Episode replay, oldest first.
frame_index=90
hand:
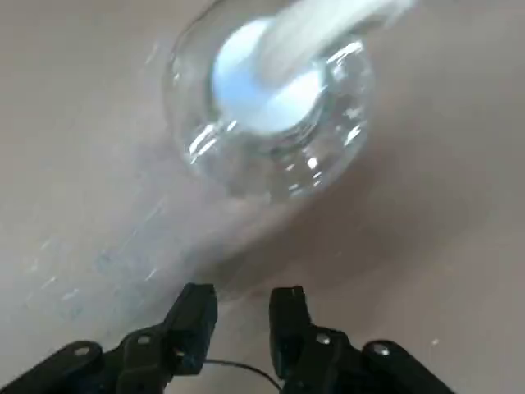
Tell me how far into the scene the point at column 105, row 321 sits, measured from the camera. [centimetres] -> 18.6 cm
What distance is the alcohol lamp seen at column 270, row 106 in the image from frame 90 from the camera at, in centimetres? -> 16.0 cm
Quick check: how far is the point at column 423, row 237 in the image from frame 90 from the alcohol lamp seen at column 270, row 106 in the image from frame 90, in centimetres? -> 11.1 cm
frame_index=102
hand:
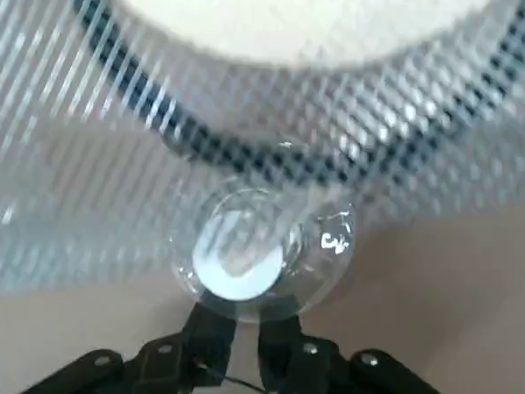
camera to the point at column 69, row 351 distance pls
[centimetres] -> 19.1 cm
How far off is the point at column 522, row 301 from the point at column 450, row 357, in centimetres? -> 4.8 cm
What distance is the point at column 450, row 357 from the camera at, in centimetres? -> 17.8 cm
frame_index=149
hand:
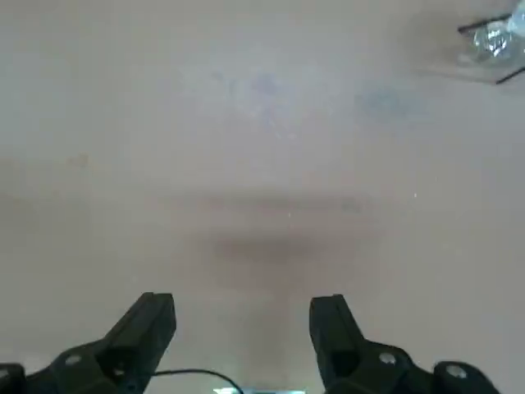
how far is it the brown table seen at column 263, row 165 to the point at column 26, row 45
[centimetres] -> 44.9 cm
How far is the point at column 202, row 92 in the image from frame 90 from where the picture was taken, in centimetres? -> 16.0 cm
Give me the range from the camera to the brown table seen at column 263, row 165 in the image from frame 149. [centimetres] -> 57.3 cm
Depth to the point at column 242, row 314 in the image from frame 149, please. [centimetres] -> 63.2 cm
